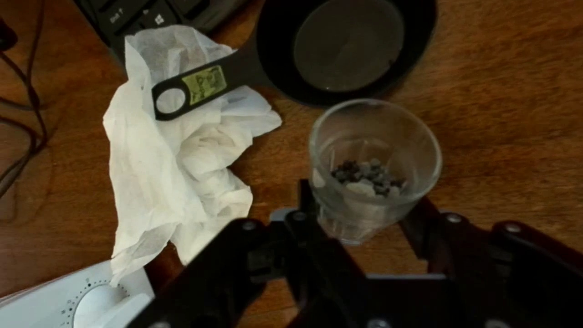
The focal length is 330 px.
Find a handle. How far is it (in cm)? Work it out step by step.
Location: (213, 79)
Endpoints: (198, 67), (211, 100)
Span in pixels = sqrt((211 - 198)^2 + (100 - 67)^2) = 35 px
Real span: about 2.0 cm
Depth = focal length * real span / span in pixels = 330 * 2.0 / 35 = 18.9 cm
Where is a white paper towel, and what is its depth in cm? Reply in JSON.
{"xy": [179, 192], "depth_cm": 19.5}
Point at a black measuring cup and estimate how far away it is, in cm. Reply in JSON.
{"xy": [330, 50], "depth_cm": 20.4}
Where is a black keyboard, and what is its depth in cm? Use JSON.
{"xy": [118, 17], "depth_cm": 21.8}
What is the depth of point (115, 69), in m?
0.242
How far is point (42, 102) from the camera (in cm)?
26.3
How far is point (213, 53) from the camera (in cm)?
20.2
